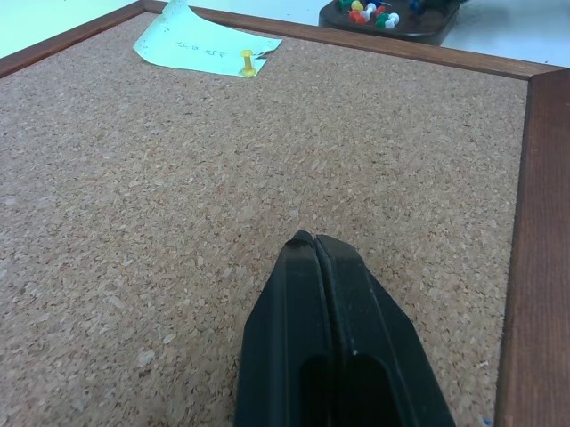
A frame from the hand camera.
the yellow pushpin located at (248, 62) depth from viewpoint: 19.1 cm
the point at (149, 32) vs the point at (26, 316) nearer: The point at (26, 316)
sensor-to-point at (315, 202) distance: 12.3 cm
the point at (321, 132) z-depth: 15.0 cm
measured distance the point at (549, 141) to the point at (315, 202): 10.1 cm
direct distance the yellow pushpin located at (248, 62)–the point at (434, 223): 13.4 cm
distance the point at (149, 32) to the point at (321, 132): 13.5 cm
